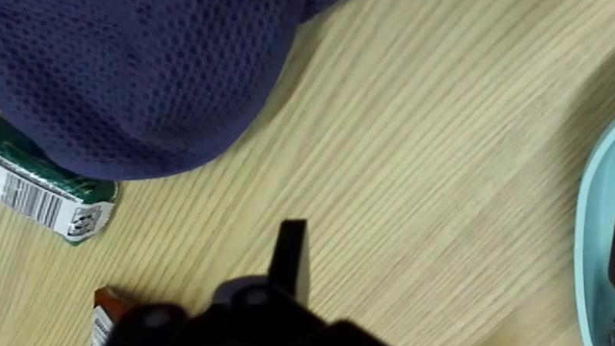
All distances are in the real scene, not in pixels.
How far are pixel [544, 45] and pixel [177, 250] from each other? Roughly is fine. Approx. 9 in.
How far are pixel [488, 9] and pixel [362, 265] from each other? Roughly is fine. Approx. 6 in.
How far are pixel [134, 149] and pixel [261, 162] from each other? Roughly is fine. Approx. 3 in.
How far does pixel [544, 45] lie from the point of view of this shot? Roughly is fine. Approx. 9 in.
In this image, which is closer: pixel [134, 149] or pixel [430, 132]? Pixel [430, 132].
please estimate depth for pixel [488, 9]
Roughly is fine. Approx. 9 in.
